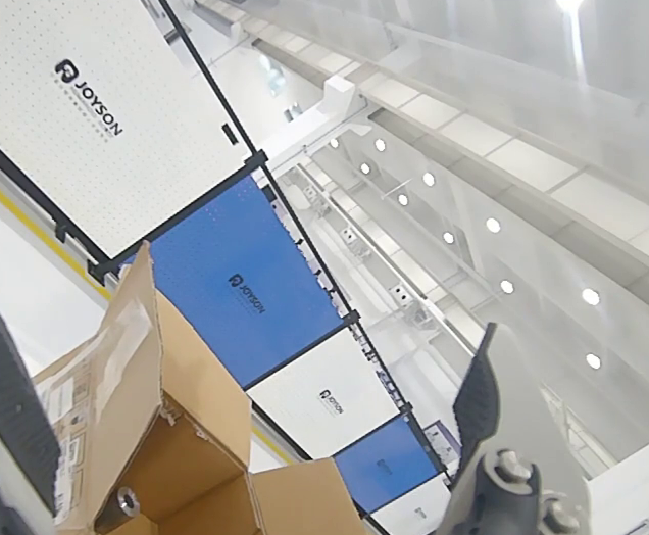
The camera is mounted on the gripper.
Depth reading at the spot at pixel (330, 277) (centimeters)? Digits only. 342
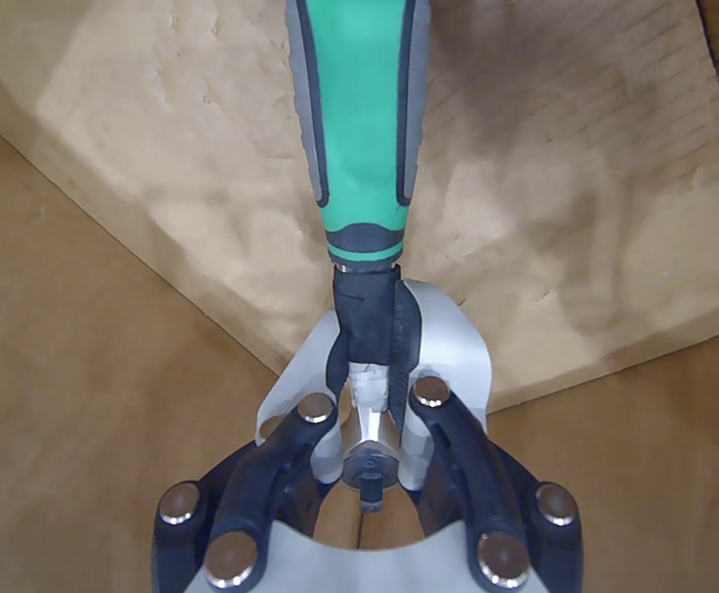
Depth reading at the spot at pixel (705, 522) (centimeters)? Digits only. 12
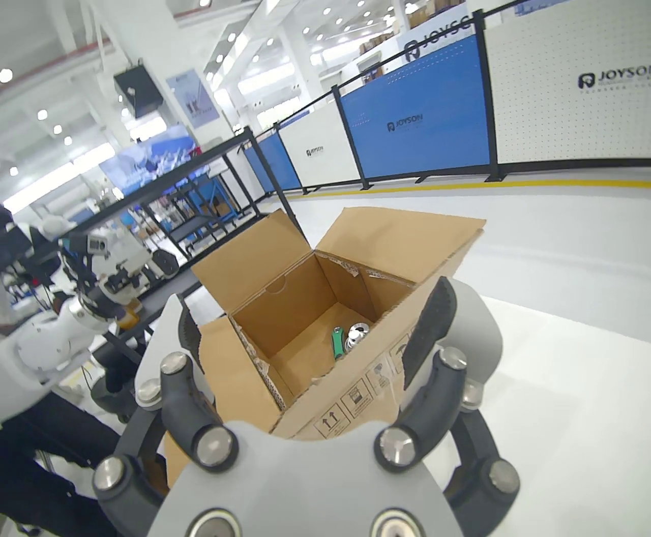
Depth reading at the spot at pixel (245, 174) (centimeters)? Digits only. 422
